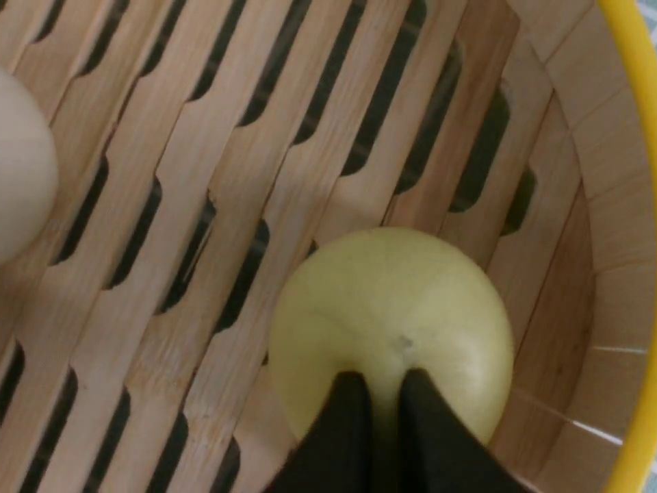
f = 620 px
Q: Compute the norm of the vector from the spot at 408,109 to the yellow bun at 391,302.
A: 6.8 cm
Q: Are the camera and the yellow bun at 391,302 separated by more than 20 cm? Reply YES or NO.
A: NO
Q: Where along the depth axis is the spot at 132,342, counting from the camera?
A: 16.3 cm
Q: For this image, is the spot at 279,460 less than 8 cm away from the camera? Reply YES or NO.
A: NO
